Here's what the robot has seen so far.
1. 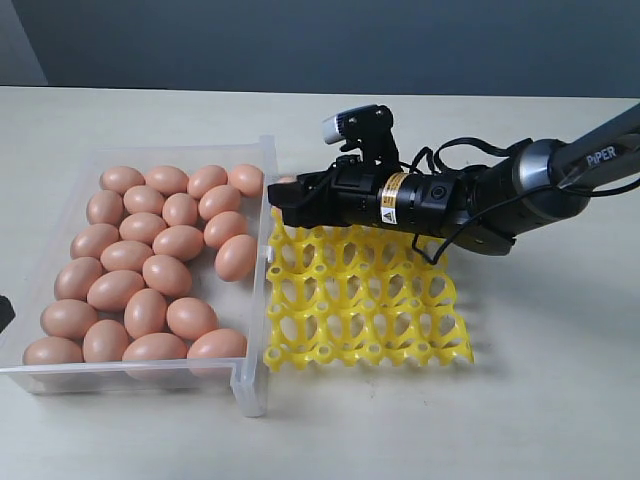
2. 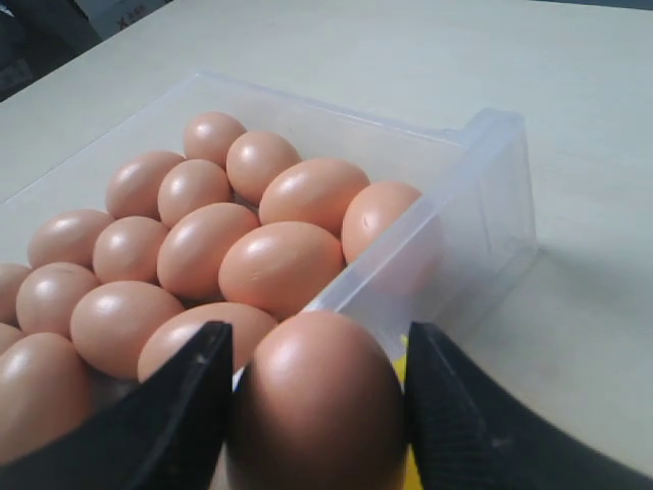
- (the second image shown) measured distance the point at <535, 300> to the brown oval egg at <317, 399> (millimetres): 152
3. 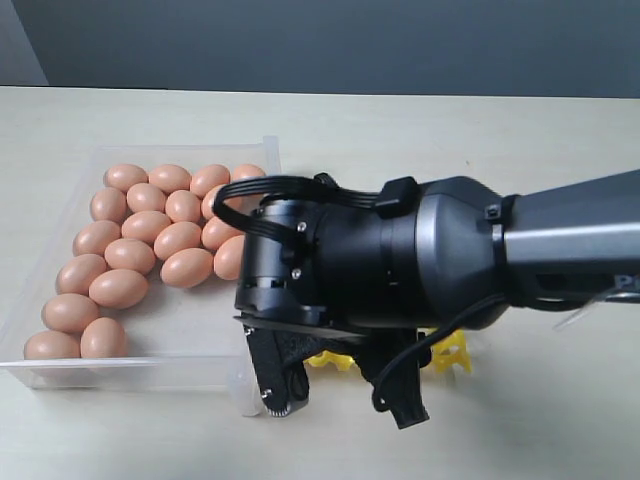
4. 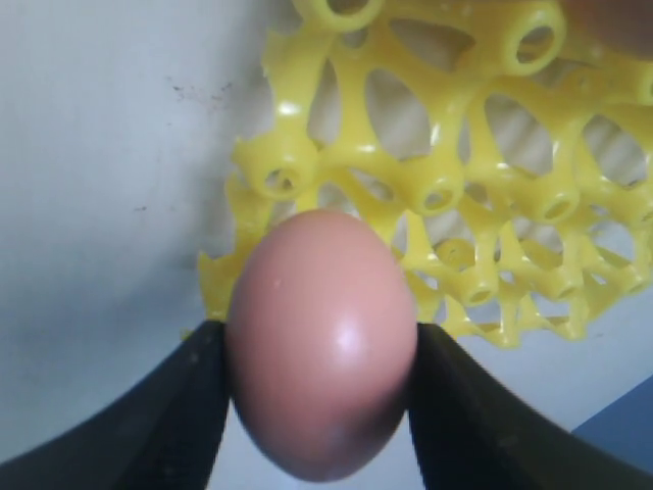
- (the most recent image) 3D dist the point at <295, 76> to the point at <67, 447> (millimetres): 90
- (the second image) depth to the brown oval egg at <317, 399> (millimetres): 97
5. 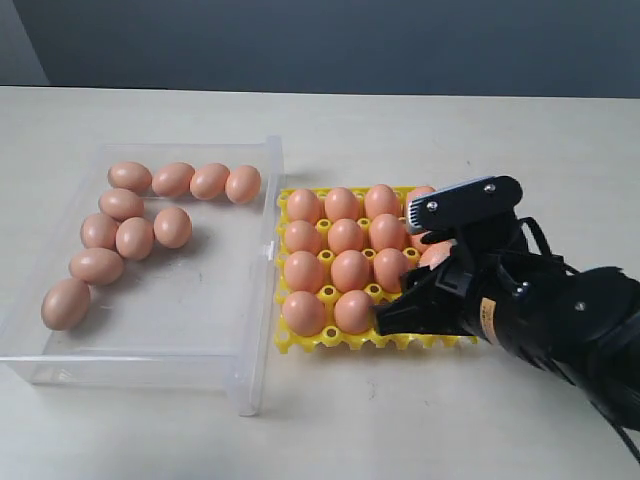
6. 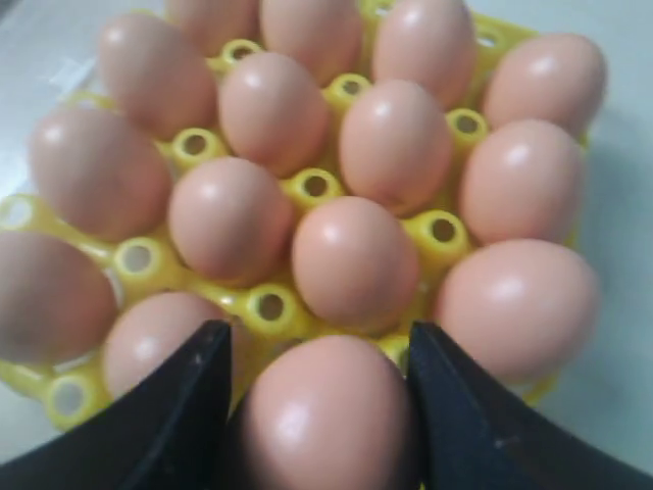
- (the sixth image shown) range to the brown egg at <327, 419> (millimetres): 92
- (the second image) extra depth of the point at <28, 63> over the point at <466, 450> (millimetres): 1588
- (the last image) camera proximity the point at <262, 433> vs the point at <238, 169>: point at <262, 433>
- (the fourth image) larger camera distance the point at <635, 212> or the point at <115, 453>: point at <635, 212>
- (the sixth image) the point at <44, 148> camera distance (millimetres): 162
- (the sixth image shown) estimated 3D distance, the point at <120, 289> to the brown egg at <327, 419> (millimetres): 110
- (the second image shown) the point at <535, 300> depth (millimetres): 218
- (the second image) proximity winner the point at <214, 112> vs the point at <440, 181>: point at <440, 181>
